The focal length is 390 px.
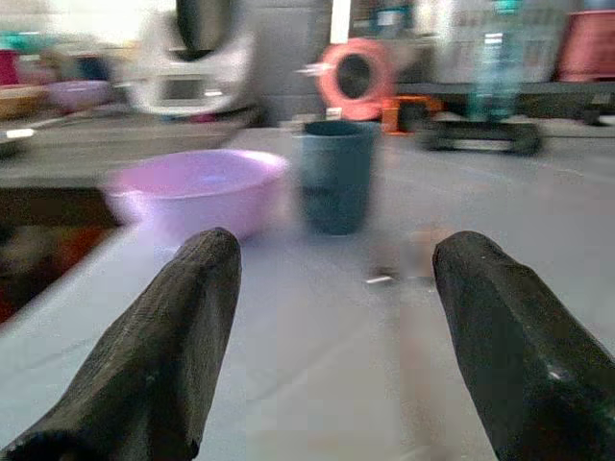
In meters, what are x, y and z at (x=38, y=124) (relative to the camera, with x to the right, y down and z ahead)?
(-0.582, -0.216, 0.851)

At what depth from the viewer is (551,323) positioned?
0.207 feet

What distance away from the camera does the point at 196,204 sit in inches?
11.06

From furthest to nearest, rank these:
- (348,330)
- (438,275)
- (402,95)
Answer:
(402,95) → (348,330) → (438,275)

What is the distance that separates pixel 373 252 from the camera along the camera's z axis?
31.9 centimetres

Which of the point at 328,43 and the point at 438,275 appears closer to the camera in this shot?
the point at 438,275

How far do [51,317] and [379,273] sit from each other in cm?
22.1

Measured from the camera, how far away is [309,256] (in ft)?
1.02

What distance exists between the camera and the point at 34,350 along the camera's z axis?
222 mm

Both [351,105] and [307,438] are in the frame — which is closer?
[307,438]

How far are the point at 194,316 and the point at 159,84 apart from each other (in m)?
0.93

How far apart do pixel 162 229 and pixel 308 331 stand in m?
0.14

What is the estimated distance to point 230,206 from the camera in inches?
11.46

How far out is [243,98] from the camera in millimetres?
917

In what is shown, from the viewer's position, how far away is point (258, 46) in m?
0.91

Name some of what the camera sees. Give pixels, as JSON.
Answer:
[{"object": "purple bowl", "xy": [197, 192]}]

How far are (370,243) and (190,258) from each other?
0.26 metres

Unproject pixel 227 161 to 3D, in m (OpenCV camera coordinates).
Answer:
(-0.079, -0.062, 0.392)
